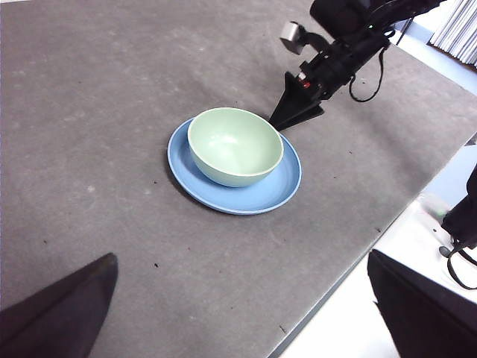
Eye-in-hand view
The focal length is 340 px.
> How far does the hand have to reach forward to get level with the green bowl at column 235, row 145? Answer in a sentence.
The green bowl at column 235, row 145 lies ahead of the gripper tips, along the gripper axis, by 409 mm.
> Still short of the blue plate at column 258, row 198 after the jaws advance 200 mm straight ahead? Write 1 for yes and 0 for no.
1
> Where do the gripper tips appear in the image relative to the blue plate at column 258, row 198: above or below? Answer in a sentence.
The gripper tips appear below the blue plate at column 258, row 198 in the image.
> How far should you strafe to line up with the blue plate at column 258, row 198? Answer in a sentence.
To line the gripper up with the blue plate at column 258, row 198, it needs to move 20 mm to the right.
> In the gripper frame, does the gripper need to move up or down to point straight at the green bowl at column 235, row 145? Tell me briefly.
It's down in the gripper's frame.
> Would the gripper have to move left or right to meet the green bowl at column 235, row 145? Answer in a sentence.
From the hand's current position, the green bowl at column 235, row 145 is to the left.
